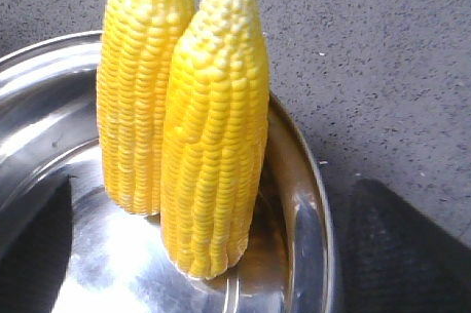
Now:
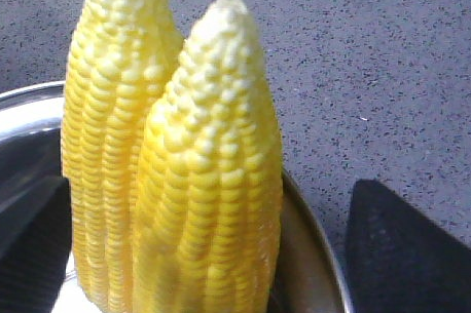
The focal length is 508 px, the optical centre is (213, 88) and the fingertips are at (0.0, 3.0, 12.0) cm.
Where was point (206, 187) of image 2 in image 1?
[222, 91]
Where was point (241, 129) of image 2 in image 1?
[244, 51]
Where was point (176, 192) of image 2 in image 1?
[201, 96]
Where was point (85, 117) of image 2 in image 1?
[124, 53]
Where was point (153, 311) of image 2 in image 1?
[181, 188]
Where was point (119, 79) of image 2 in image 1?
[150, 23]
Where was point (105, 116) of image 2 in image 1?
[139, 52]
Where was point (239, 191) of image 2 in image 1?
[243, 93]
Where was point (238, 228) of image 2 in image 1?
[242, 119]
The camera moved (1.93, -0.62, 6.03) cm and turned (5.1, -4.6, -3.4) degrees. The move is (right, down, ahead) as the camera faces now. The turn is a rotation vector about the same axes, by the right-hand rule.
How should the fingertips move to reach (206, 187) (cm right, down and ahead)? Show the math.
Same point in image 1: (222, 91)
Lens distortion: small
Corrected for the turn = (222, 91) rotated by (-5.1, 4.6, 3.4) degrees = (262, 138)
Disparity in x = 262 - 206 = 56 px
Pixels from centre = 262 - 213 = 49 px
Depth = (focal length * move right - pixels from centre * move ahead) / disparity = (508 * 1.93 - 49 * 6.03) / 56 = (980.44 - 295.47) / 56 = 684.97 / 56 = 12.2 cm
Right of the camera = (x - centre x) * depth / focal length = (206 - 213) * 12.2 / 508 = -0.2 cm
Down from the camera = (y - centre y) * depth / focal length = (187 - 88) * 12.2 / 508 = 2.4 cm
Offset = (right, down, depth) - fingertips = (-0.2, 2.4, 12.2) - (0.0, 3.0, 12.0) = (-0.2, -0.6, 0.2) cm
Between the fingers? yes
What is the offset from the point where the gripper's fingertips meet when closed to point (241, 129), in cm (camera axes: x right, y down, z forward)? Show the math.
Same point in image 1: (244, 51)
Lens distortion: small
Corrected for the turn = (244, 51) rotated by (-5.1, 4.6, 3.4) degrees = (286, 99)
Disparity in x = 286 - 241 = 45 px
Pixels from centre = 286 - 213 = 73 px
Depth = (focal length * move right - pixels from centre * move ahead) / disparity = (508 * 1.93 - 73 * 6.03) / 45 = (980.44 - 440.19) / 45 = 540.25 / 45 = 12.0 cm
Right of the camera = (x - centre x) * depth / focal length = (241 - 213) * 12.0 / 508 = 0.7 cm
Down from the camera = (y - centre y) * depth / focal length = (129 - 88) * 12.0 / 508 = 1.0 cm
Offset = (right, down, depth) - fingertips = (0.7, 1.0, 12.0) - (0.0, 3.0, 12.0) = (0.7, -2.0, 0.0) cm
Between the fingers? no
